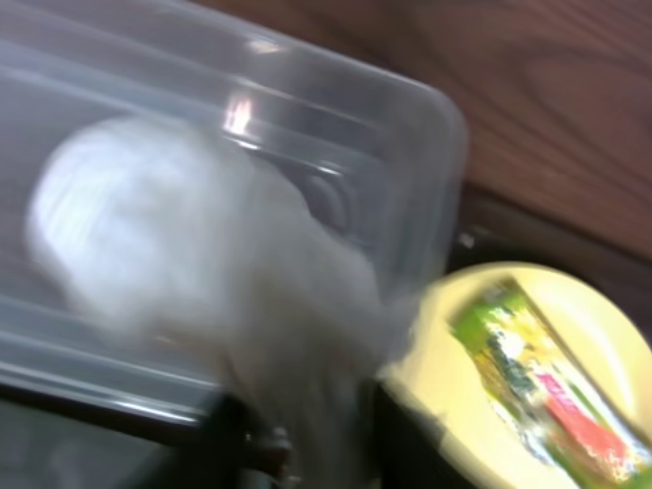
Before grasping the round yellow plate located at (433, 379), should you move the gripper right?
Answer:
yes
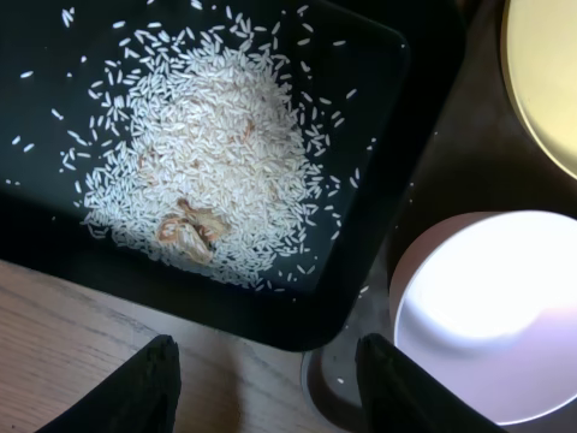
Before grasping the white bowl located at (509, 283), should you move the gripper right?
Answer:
yes
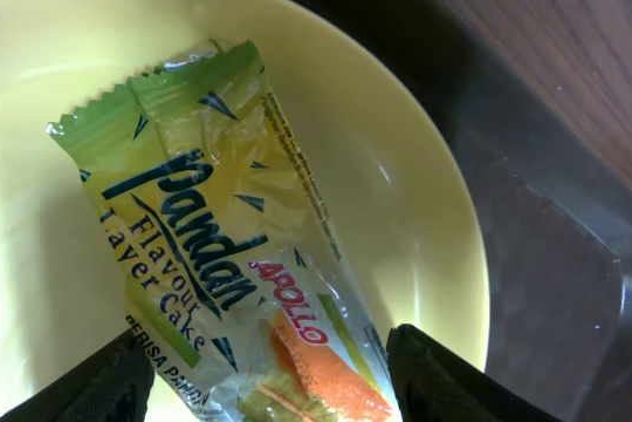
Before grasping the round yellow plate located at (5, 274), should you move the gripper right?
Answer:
no
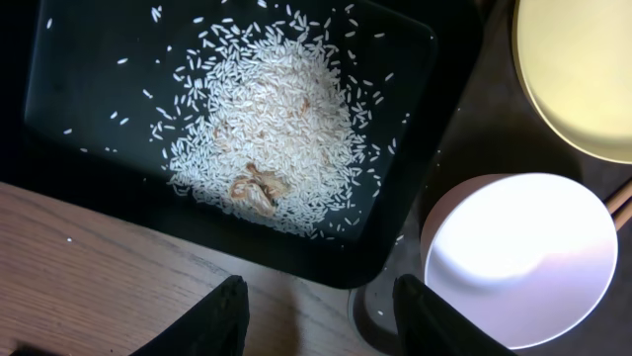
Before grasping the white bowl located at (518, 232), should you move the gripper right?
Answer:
yes
